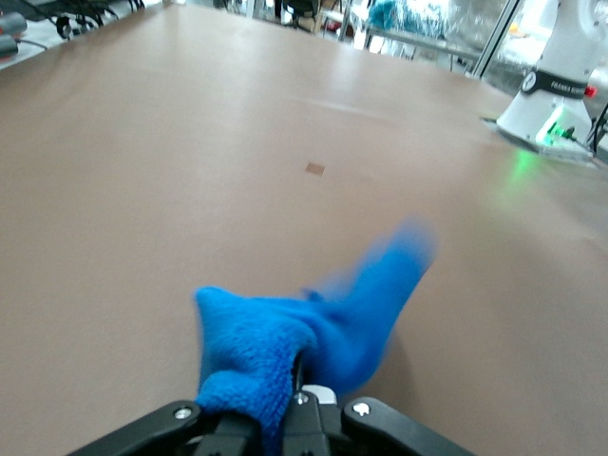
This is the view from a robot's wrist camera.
Is point (499, 355) set back farther from the camera than point (367, 57)?
Answer:
No.
Compute the norm of the vector from point (231, 355) to point (397, 62). [centimetres]
Answer:
143.8 cm.
What's the camera depth reading for point (231, 355) (centimetres)?
Answer:
13.0 cm.
What's the range from the camera to point (32, 343) (centimetres)?
Answer:
22.6 cm.
For this image, determine the depth of point (311, 237). [centimetres]
Answer:
37.4 cm.
